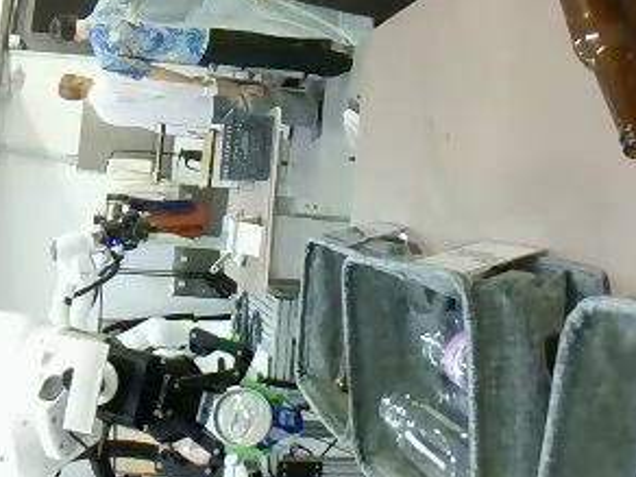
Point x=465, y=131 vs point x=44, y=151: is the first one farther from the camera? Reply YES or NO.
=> NO
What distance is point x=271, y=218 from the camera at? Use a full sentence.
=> Point x=271, y=218 sits 247.3 centimeters from the camera.
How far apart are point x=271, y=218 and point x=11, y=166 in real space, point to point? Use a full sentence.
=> Point x=11, y=166 lies at a distance from point x=271, y=218 of about 368.6 centimeters.
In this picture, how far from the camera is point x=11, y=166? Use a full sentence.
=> Point x=11, y=166 appears at a camera distance of 546.2 centimeters.
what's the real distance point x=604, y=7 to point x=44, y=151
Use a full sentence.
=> distance from point x=604, y=7 to point x=44, y=151 is roughly 549.2 centimeters
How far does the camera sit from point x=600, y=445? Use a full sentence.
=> From where the picture was taken, point x=600, y=445 is about 43.6 centimeters away.
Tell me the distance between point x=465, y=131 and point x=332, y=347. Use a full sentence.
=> The 3D distance between point x=465, y=131 and point x=332, y=347 comes to 43.0 centimeters.
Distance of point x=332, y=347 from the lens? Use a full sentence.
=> The depth of point x=332, y=347 is 111.4 centimeters.
